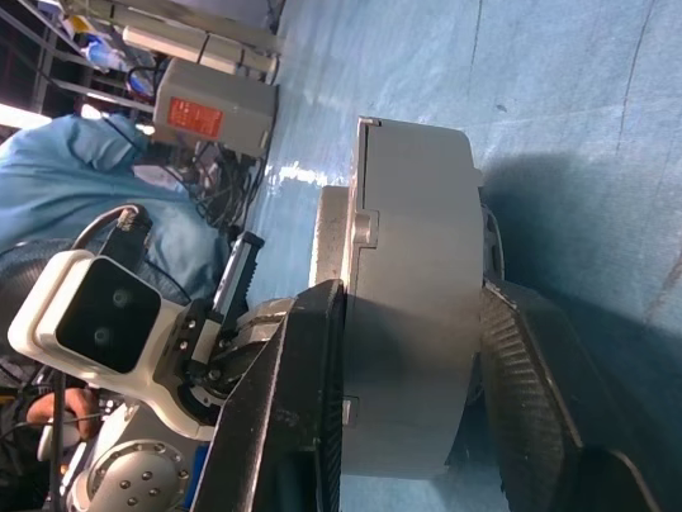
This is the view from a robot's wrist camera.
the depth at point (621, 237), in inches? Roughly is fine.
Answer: Around 4 inches
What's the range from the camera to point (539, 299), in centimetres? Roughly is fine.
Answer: Around 8 centimetres
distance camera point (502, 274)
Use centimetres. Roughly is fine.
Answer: Around 11 centimetres
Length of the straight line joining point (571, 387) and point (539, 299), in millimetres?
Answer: Around 20 millimetres
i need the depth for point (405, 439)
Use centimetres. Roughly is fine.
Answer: Around 10 centimetres
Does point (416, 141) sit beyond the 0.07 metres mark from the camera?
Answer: Yes
